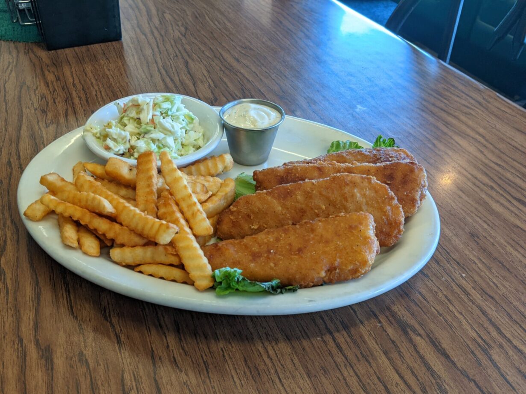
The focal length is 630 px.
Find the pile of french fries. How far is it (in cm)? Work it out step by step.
Position in the image: (142, 212)
Opposite edges: (31, 203), (216, 220)
Size in the image = √((216 - 31)² + (220 - 203)²) = 186 px
Real size ≈ 13.3 cm
Distance from the camera = focal length · real size / size in the image = 630 · 13.3 / 186 = 45.0 cm
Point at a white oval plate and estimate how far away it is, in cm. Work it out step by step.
Position in the image: (229, 304)
Opposite edges: (20, 215), (432, 252)
Size in the image = √((432 - 20)² + (252 - 215)²) = 414 px
Real size ≈ 29.0 cm
Distance from the camera = focal length · real size / size in the image = 630 · 29.0 / 414 = 44.1 cm
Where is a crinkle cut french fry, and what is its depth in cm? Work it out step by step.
Position in the image: (94, 221)
Opposite edges: (42, 197), (143, 244)
Size in the image = √((143 - 42)² + (244 - 197)²) = 111 px
Real size ≈ 7.8 cm
Distance from the camera = focal length · real size / size in the image = 630 · 7.8 / 111 = 44.3 cm
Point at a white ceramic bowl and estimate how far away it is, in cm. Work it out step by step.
Position in the image: (190, 105)
Opposite edges: (85, 126), (222, 127)
Size in the image = √((222 - 85)² + (127 - 126)²) = 137 px
Real size ≈ 13.0 cm
Distance from the camera = focal length · real size / size in the image = 630 · 13.0 / 137 = 59.8 cm
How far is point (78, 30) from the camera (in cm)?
77.5
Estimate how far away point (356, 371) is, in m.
0.403
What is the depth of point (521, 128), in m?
0.641
